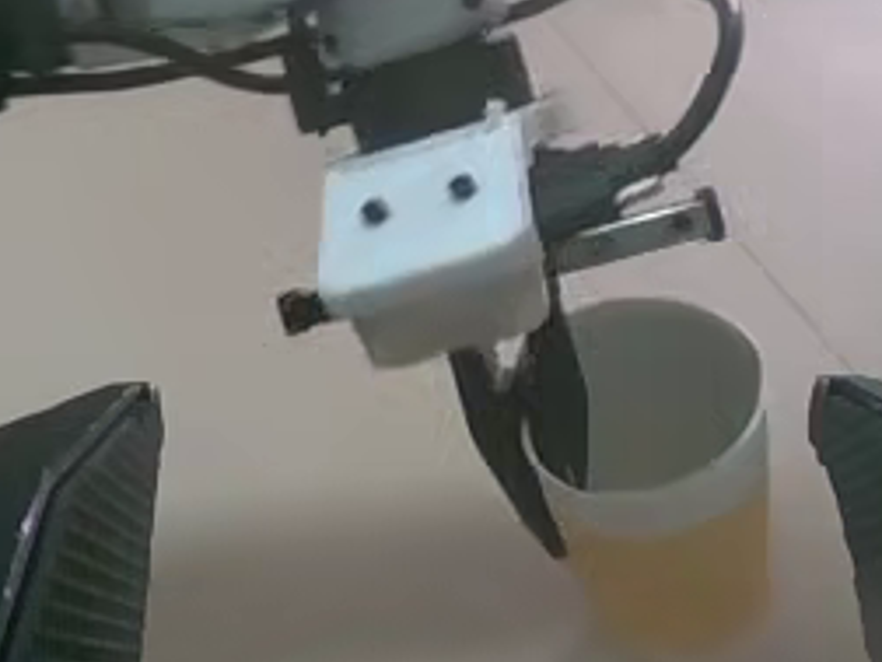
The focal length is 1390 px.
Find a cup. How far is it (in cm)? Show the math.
Pixel: (666, 523)
Endpoints: (540, 476), (768, 476)
Apparent size = 768 - 540 = 228 px
Physical size ≈ 5.9 cm
Depth = focal length · physical size / apparent size = 1390 · 5.9 / 228 = 36.0 cm
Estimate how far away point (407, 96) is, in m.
0.33
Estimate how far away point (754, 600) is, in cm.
39.7
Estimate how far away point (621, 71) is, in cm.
70.8
